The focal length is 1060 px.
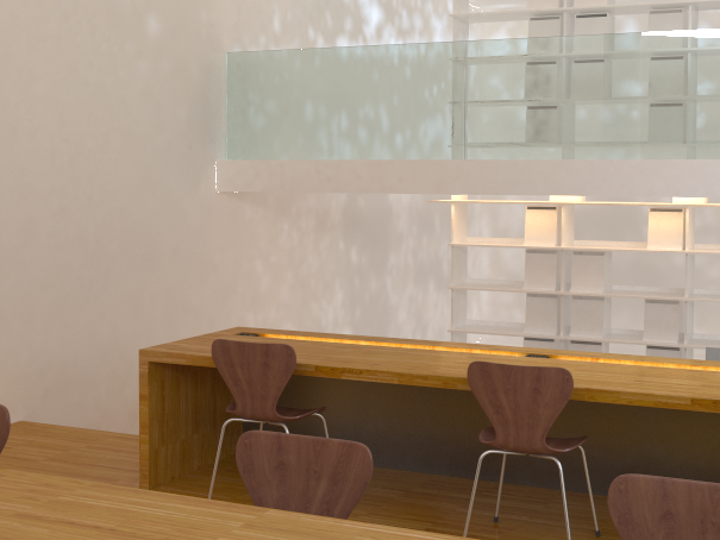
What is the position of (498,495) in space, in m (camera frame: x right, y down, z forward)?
(0.54, 0.88, 4.12)

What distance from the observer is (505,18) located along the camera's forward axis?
311 inches

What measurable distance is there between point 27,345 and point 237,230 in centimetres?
214

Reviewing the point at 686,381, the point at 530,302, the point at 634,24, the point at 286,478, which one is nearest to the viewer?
the point at 286,478

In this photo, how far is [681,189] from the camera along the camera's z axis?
605cm

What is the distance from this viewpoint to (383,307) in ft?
33.0

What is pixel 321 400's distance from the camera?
5.06 m

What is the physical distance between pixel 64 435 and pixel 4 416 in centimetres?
263

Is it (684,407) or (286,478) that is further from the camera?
(684,407)

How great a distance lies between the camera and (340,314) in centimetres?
928

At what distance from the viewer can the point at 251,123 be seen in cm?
747

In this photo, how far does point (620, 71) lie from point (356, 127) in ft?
5.99

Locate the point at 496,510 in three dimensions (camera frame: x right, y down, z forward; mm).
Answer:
(535, 937, 4135)

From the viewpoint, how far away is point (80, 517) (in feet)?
7.76

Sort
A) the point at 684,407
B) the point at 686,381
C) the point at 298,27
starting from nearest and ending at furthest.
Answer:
the point at 684,407 → the point at 686,381 → the point at 298,27

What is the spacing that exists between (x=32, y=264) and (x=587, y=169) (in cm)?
325

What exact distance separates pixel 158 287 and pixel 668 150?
335 cm

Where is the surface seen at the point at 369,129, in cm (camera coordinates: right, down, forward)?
(6, -95, 706)

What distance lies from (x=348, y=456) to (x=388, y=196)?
24.6 feet

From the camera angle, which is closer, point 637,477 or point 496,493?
point 637,477

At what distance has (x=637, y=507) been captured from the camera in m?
2.31

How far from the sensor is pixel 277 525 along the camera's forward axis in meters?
2.30

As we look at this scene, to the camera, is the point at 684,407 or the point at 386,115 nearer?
the point at 684,407
